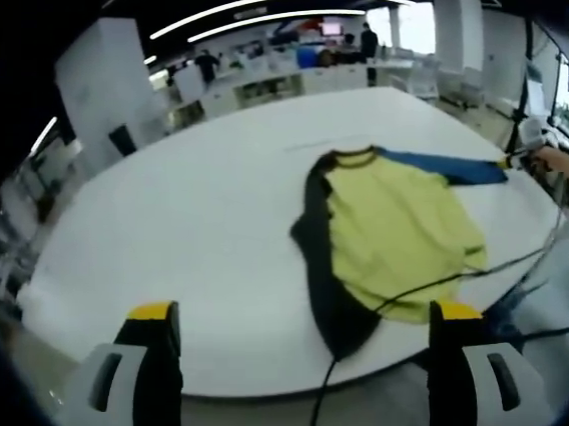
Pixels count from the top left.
Q: What distance separates point (279, 91) from the camera?
A: 157.2in
Q: I want to know how far point (254, 269) is from point (233, 150).
A: 18.6in
Q: Taking depth into account, what's the distance between point (279, 91) and point (354, 217)?
A: 175.6in
Q: Please report the distance between the lens and point (354, 217).
A: 14.4in
